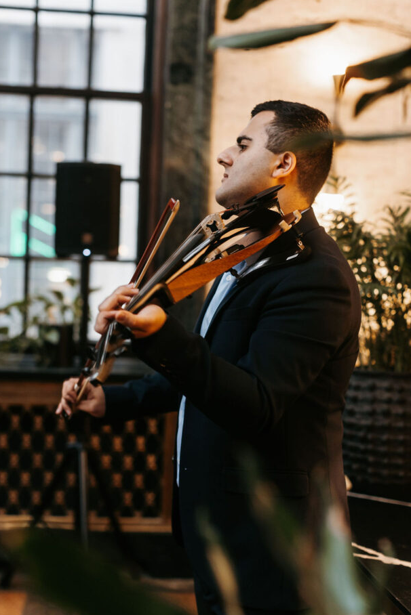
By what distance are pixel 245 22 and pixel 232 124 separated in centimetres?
50

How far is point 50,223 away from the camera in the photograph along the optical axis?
12.5 feet

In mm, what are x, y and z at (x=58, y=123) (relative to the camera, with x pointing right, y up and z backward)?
(-812, 1019, -3817)

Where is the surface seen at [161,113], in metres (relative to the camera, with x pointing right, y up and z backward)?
(-0.24, 1.06, -3.78)

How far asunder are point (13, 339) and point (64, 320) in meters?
0.30

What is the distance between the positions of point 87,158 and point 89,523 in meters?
1.94

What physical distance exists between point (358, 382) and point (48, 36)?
256 centimetres

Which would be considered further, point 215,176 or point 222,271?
point 215,176

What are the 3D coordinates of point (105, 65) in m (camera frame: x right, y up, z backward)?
(-0.55, 1.34, -3.83)

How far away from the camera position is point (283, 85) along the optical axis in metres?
3.58

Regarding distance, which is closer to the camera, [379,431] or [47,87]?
[379,431]

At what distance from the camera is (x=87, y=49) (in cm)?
381

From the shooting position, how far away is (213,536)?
300 millimetres

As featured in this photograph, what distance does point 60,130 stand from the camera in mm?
3819

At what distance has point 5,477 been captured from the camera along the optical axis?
3393mm

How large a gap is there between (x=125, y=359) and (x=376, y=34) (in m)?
2.17

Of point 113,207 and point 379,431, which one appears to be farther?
point 113,207

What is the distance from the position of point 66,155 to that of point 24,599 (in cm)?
229

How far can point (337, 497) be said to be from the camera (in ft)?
4.27

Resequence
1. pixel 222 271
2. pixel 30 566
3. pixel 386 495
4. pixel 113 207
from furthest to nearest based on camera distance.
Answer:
pixel 113 207 → pixel 386 495 → pixel 222 271 → pixel 30 566

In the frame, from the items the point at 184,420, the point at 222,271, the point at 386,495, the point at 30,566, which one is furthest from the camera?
the point at 386,495

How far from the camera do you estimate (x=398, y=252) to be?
9.08 feet

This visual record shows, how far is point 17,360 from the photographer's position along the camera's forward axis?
3558mm
